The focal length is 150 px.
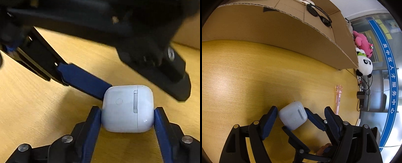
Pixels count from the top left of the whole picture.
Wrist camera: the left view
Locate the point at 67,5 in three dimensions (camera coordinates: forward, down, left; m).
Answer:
(0.060, -0.032, 0.015)

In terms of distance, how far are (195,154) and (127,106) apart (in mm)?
61

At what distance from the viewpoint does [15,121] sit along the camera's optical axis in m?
0.166

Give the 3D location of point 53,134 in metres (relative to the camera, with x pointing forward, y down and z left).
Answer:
(0.146, 0.055, 0.050)

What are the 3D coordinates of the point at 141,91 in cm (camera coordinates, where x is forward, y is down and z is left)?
(11.5, 0.8, -3.2)

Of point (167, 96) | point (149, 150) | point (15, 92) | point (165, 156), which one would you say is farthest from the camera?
point (15, 92)

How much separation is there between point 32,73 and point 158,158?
0.627 ft

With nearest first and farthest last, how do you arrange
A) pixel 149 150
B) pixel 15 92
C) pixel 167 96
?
pixel 149 150 < pixel 167 96 < pixel 15 92

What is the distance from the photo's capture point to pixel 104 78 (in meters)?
0.181

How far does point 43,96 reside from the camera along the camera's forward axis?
0.589 ft

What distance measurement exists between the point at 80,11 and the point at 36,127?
14.0 centimetres

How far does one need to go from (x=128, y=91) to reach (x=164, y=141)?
5.0cm

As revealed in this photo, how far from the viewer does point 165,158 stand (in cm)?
7.1

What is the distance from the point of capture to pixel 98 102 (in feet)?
0.528

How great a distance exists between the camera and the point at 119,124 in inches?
4.39

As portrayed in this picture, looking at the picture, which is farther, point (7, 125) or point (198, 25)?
point (7, 125)

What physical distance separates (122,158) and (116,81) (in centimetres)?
8.6

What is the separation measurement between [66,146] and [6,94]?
0.174 metres

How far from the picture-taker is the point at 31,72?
21.2 centimetres

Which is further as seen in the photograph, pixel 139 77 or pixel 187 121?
pixel 139 77

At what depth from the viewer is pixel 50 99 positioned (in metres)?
0.174

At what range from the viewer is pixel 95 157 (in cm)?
12.5

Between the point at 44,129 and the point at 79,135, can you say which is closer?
the point at 79,135
